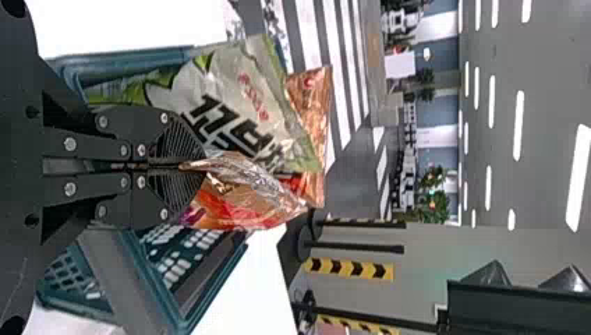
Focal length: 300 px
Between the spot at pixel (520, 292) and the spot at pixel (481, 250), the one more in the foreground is the spot at pixel (520, 292).
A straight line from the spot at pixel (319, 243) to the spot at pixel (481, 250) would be 1.4 meters long.
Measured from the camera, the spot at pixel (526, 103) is 5.0 meters away.
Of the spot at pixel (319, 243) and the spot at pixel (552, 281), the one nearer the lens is the spot at pixel (552, 281).
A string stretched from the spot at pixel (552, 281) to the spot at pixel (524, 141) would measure 4.6 meters.
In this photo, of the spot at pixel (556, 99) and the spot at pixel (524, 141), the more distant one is the spot at pixel (524, 141).
